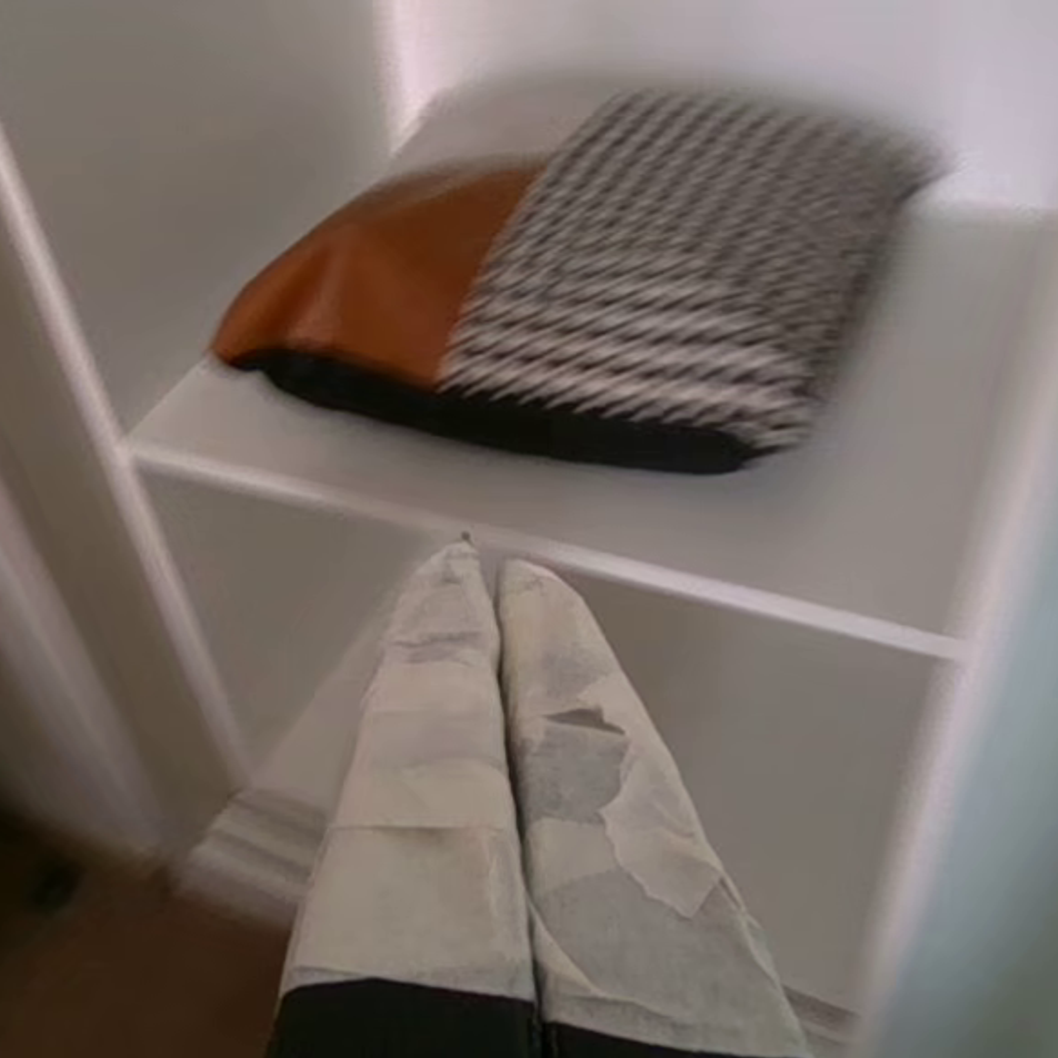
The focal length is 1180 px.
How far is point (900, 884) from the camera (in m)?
0.633
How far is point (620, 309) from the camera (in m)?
0.709
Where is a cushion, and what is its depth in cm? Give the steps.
Position in the image: (586, 306)
Edges: (326, 221), (858, 313)
Size in pixels = √((858 − 326)² + (313 − 221)²) = 540 px
Physical size ≈ 35.0 cm
Distance = focal length × physical size ÷ size in pixels = 1180 × 35.0 ÷ 540 = 76.5 cm
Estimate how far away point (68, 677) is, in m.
0.944
